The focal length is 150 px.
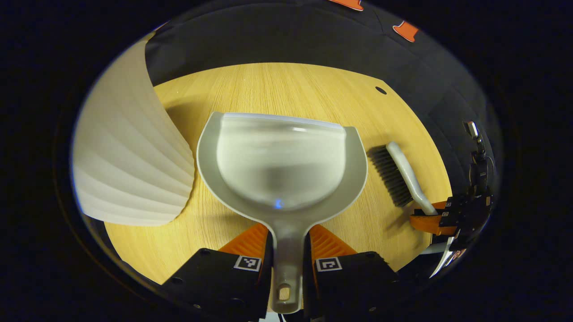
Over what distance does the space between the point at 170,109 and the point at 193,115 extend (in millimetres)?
106

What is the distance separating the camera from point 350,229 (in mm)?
180

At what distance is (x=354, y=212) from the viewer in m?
0.191

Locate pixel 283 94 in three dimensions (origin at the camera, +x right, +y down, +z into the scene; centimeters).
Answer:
(-0.7, -18.5, 30.1)

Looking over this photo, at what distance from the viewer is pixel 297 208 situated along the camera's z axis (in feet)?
0.483

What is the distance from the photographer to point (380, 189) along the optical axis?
0.691 feet

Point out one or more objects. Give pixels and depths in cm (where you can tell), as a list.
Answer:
- white ribbed garbage bin (130, 156)
- broom (403, 171): 17.7 cm
- wooden table (277, 85): 31.6 cm
- grey-white dustpan (282, 165)

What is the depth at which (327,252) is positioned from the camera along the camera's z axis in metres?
0.078

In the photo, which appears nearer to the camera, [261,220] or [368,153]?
[261,220]

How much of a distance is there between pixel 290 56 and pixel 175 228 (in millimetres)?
592

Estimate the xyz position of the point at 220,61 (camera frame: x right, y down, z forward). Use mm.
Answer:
(-221, -392, 330)

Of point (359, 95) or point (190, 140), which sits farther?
point (359, 95)

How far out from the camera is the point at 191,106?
0.267 m

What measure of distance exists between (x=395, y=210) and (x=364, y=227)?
8.1 cm

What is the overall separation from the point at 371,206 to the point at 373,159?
0.100 m

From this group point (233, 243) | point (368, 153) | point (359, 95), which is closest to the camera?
point (233, 243)

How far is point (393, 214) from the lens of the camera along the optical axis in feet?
0.622

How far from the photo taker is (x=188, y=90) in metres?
0.295
